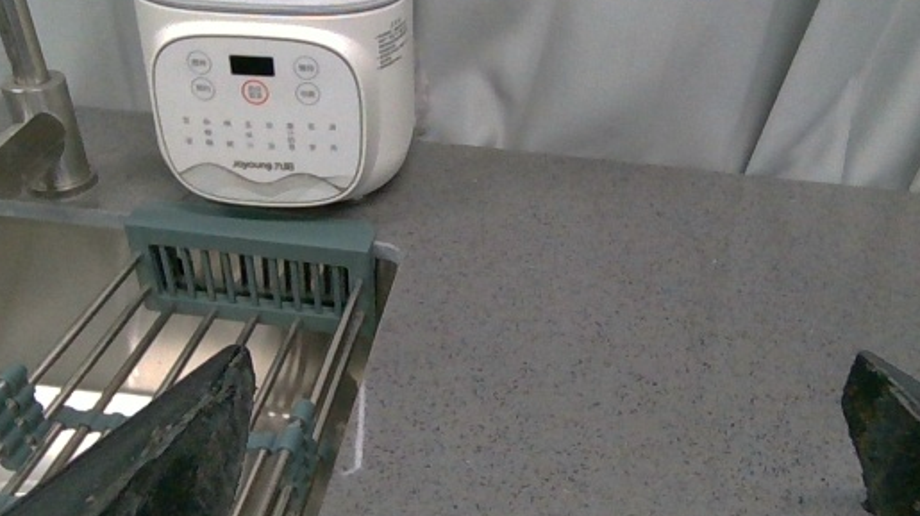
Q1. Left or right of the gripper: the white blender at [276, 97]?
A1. Left.

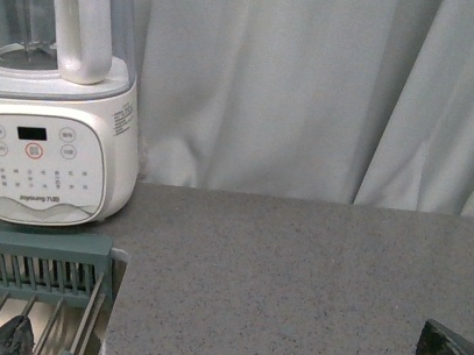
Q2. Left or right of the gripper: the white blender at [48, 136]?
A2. Left.

